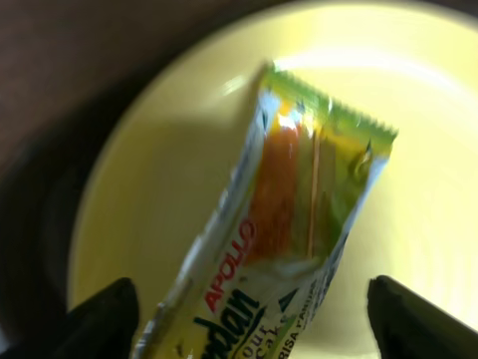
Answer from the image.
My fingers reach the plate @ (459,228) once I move 79 millimeters to the right, 3 millimeters up and 29 millimeters forward.
